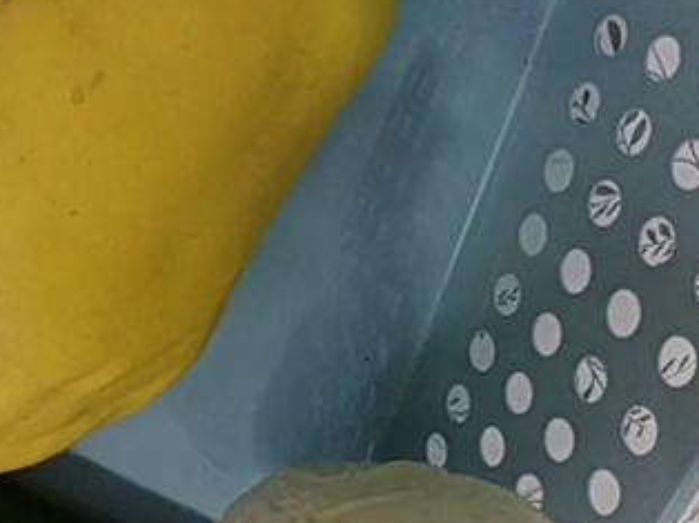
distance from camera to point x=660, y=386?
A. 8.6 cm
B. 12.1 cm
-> B
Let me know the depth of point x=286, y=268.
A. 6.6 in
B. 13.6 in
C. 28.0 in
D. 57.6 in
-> A
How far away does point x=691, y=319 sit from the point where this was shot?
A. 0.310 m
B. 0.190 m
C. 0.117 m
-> C
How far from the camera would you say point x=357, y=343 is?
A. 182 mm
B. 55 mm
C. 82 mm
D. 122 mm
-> A
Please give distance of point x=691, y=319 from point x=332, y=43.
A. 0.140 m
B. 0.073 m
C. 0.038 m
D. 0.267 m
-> B
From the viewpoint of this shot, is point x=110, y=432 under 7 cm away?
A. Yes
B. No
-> B
